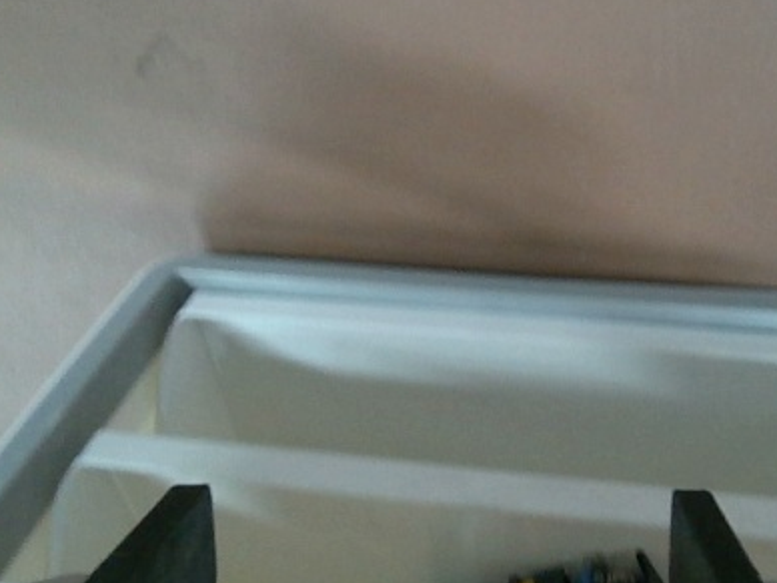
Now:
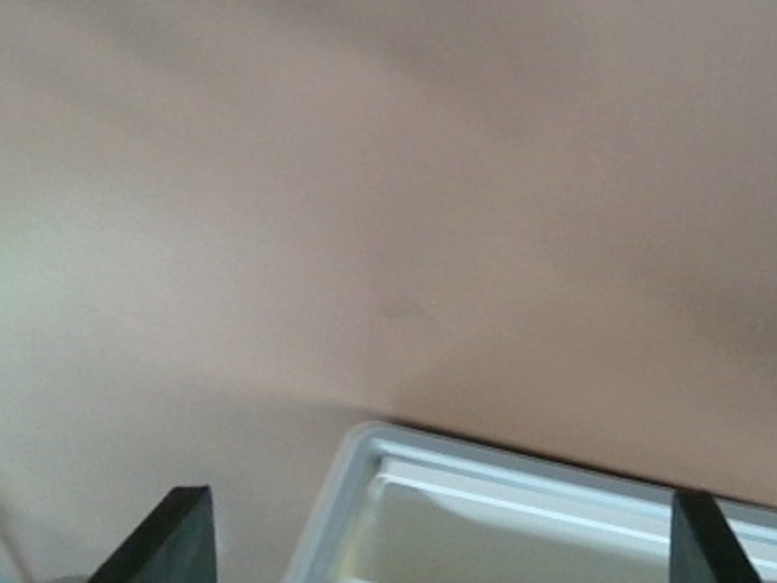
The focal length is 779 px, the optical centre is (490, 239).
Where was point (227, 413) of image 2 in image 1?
[18, 288]
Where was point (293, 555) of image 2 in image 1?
hidden
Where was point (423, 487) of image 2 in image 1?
[250, 320]
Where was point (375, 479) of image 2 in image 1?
[178, 316]
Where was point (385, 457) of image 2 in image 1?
[194, 290]
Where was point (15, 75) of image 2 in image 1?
out of view
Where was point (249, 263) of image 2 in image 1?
out of view
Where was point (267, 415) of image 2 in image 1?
[63, 280]
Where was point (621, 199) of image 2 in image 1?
out of view
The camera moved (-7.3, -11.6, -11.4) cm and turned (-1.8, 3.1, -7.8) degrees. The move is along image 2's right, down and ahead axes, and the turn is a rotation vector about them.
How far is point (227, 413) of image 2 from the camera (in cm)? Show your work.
Same point in image 1: (18, 288)
Lens distortion: small
With the camera's turn undone = (18, 288) rotated by (1.8, -3.1, 7.8) degrees = (-42, 195)
Disparity in x = -42 - 227 = -269 px
Pixels from centre = -42 - 490 = -532 px
Depth = (focal length * move right - pixels from centre * move ahead) / disparity = (779 * (-7.3) - (-532) * (-11.4)) / (-269) = (-5686.7 - 6064.8) / (-269) = -11751.5 / (-269) = 43.7 cm
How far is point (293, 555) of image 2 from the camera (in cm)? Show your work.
Same point in image 1: hidden, so can't triangulate
Depth ≈ 51.2 cm
